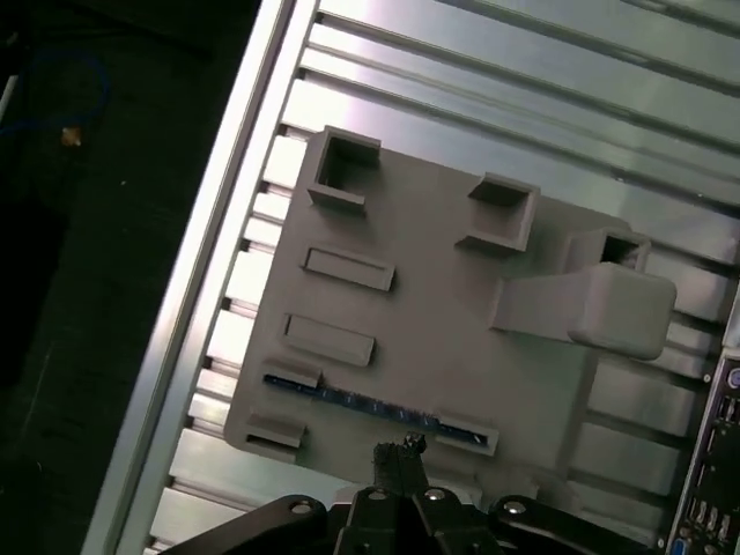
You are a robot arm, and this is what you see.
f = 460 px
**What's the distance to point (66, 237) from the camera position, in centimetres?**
Approximately 108.9 cm.

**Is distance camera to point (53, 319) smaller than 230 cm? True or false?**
True.

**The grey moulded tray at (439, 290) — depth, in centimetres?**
Approximately 29.1 cm.

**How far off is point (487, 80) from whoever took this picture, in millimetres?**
Approximately 302 mm.

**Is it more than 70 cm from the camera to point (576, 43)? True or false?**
False.

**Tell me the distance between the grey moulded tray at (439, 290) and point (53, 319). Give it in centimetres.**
Approximately 112.2 cm.

